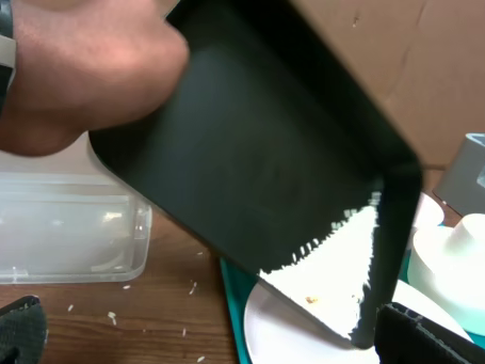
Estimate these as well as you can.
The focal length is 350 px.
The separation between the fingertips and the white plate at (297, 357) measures 8.1in.
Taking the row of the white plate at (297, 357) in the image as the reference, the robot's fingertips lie above it.
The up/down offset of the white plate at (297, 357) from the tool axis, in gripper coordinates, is 6.2in down.
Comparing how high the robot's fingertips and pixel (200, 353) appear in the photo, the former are higher.
